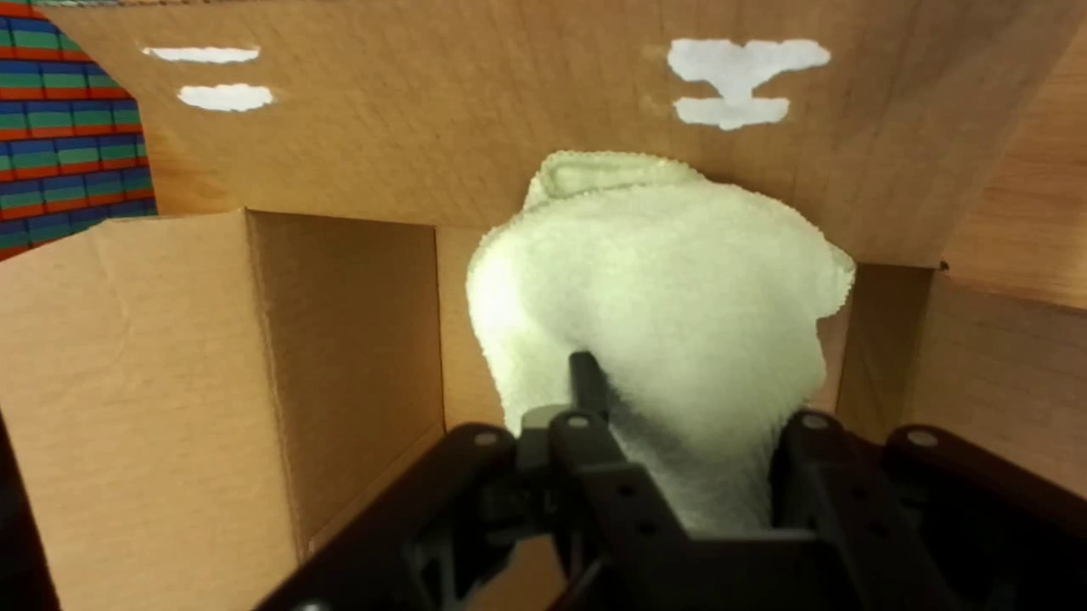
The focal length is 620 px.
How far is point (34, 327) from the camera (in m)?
0.263
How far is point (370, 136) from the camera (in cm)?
20.0
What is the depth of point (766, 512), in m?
0.141
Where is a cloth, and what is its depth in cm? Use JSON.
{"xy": [655, 268], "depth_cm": 15.6}
